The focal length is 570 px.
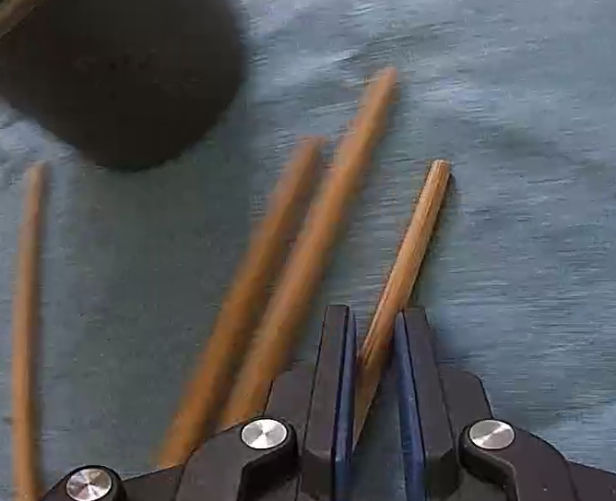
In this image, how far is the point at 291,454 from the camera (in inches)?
3.23

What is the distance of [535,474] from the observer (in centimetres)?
7.1

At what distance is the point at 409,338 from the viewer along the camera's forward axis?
110 millimetres

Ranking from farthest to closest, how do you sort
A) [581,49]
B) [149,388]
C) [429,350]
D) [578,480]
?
[149,388], [581,49], [429,350], [578,480]

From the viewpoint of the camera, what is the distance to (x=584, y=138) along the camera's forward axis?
0.409 ft

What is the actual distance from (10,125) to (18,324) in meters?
0.090

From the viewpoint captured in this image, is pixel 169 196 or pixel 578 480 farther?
pixel 169 196

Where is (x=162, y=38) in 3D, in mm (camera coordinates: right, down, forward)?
(-39, -54, 137)

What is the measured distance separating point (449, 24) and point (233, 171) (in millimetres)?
75

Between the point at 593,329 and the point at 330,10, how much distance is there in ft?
0.394

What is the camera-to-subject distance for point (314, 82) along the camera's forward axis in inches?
6.27

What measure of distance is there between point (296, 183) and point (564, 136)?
0.231 feet

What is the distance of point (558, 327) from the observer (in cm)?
11.7

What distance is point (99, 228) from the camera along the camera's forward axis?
0.580 ft

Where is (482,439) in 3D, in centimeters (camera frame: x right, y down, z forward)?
(2.5, 2.9, 8.0)

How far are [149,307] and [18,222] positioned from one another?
0.249 feet

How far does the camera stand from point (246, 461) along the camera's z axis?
0.255 ft

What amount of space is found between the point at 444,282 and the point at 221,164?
0.074 meters

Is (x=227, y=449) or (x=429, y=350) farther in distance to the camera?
(x=429, y=350)

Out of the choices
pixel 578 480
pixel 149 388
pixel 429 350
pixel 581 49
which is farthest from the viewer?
pixel 149 388

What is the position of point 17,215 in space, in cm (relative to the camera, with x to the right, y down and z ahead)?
(-11.1, -1.0, 19.6)

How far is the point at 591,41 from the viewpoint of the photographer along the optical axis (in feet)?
0.426
